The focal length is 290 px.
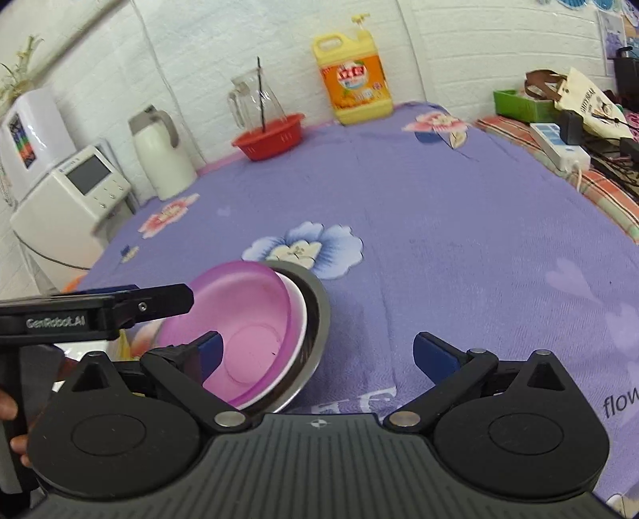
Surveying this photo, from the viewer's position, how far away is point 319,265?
0.275 meters

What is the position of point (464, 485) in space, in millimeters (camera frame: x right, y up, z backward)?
(25, -39, -35)

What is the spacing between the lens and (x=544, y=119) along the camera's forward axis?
51.4cm

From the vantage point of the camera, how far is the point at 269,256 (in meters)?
0.318

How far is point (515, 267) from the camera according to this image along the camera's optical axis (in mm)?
193

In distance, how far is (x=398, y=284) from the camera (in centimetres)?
22.6

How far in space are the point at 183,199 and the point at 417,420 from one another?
0.705 m

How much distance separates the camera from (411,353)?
0.174 meters

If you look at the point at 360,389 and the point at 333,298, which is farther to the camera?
the point at 333,298

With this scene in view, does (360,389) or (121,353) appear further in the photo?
(121,353)

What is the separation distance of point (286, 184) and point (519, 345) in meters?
0.405

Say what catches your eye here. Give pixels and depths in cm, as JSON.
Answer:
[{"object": "white appliance", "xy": [72, 196], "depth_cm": 58.6}]

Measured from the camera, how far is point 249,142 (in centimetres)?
59.3

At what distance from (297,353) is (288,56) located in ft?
2.487

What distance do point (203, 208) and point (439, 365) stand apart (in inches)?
20.56

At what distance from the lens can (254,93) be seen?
1.903 feet

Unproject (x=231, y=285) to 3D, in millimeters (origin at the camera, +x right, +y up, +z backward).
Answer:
(-63, -18, -203)

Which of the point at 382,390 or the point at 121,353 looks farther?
the point at 121,353
